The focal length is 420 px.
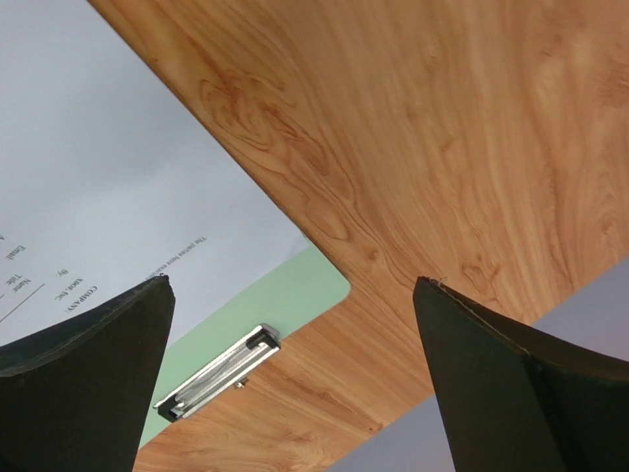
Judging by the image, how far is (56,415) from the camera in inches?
2.94

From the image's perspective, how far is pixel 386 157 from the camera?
0.236 meters

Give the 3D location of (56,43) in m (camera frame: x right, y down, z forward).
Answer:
(-0.090, -0.067, 0.142)

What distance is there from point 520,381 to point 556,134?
0.253 meters

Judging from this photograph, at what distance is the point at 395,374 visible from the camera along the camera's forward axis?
40.7 centimetres

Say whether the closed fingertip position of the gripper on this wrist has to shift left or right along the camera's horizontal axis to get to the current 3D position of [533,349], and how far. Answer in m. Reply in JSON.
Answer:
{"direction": "right", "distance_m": 0.049}

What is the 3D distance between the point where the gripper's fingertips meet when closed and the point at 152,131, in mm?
90

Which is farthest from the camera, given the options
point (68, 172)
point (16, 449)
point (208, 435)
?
point (208, 435)

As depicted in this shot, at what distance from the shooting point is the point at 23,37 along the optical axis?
137mm

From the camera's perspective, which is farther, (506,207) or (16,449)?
(506,207)

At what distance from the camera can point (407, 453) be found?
0.483m

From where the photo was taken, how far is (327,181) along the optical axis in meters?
0.230

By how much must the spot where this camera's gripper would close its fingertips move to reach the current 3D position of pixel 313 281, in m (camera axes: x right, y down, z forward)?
(0.007, 0.012, 0.122)

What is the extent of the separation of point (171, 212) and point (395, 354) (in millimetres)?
258

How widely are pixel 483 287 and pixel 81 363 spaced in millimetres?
345

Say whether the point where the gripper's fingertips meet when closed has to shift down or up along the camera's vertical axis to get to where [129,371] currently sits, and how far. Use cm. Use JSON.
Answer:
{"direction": "down", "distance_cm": 1.8}

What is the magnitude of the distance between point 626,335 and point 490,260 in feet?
0.843

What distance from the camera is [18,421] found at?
65 millimetres

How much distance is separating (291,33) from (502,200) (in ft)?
0.658

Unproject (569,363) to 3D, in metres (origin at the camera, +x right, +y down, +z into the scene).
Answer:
(0.042, 0.021, 0.072)

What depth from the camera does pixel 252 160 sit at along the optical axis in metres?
0.203

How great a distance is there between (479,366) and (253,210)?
0.147 m

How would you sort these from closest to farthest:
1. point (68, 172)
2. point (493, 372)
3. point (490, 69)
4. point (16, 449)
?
point (16, 449), point (493, 372), point (68, 172), point (490, 69)

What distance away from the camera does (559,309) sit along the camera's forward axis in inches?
20.44

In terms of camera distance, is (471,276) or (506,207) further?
(471,276)

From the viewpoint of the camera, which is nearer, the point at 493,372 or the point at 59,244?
the point at 493,372

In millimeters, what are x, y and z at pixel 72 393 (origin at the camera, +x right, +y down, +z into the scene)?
(-48, 31, 81)
